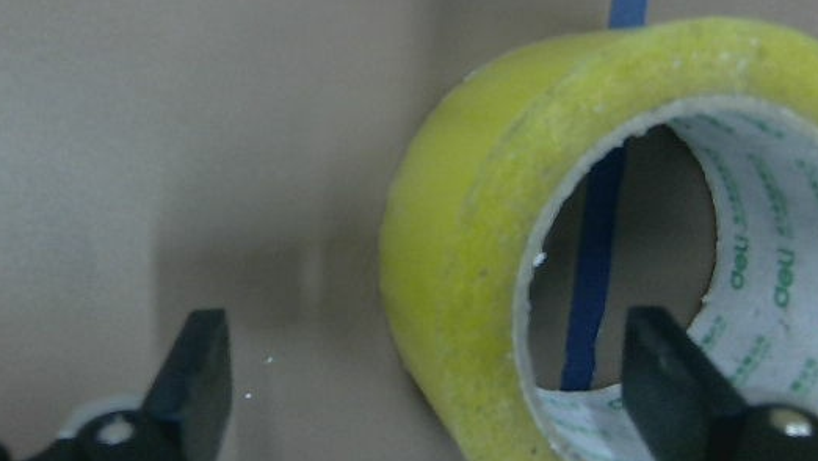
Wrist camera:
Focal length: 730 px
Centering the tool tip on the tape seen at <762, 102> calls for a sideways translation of 63mm to the right.
